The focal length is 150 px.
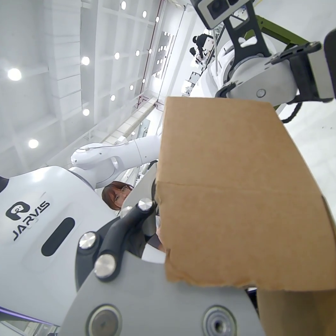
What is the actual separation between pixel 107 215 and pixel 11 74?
434.3 cm

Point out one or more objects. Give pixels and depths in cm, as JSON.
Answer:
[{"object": "carton", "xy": [241, 191], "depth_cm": 6.5}]

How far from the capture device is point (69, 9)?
3050 mm

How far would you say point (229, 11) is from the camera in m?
0.122

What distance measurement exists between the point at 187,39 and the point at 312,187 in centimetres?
735.2

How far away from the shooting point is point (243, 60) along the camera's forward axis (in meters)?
0.177

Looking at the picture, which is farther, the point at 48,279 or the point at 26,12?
the point at 26,12

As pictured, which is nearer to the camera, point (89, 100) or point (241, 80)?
point (241, 80)

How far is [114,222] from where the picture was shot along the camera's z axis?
0.075 metres

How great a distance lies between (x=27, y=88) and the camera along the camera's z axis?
322.8 centimetres

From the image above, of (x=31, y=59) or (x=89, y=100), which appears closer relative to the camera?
(x=31, y=59)

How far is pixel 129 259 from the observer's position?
5.9cm

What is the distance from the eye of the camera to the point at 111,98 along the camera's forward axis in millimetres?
5512

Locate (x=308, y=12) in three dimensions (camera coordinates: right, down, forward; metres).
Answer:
(1.408, -1.549, 1.175)

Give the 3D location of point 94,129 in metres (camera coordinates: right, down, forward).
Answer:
(-2.726, -1.420, 5.446)

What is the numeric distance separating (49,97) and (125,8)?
361.4cm

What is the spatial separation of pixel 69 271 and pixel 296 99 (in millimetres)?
399

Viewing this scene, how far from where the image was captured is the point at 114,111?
6059 mm
